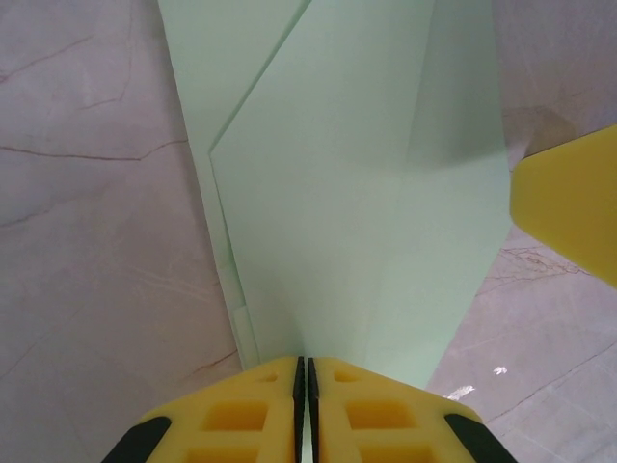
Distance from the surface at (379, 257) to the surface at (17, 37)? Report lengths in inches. 3.6 in
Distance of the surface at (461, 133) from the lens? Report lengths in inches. 4.3 in
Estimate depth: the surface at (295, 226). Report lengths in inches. 3.7 in
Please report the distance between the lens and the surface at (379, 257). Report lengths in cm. 10.4 cm
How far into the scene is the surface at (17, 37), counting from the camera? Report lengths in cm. 6.7 cm
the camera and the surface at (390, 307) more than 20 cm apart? no
